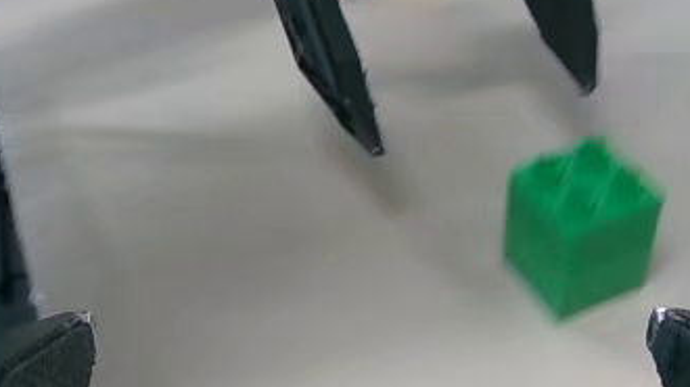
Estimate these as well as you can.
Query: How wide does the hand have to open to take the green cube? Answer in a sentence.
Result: I'd put it at 47 mm.
